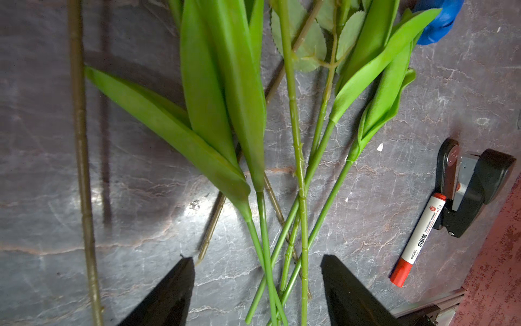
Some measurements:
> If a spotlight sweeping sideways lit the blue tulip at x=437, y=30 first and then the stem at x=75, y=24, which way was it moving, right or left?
Left.
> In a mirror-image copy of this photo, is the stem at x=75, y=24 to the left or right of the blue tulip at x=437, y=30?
Right.
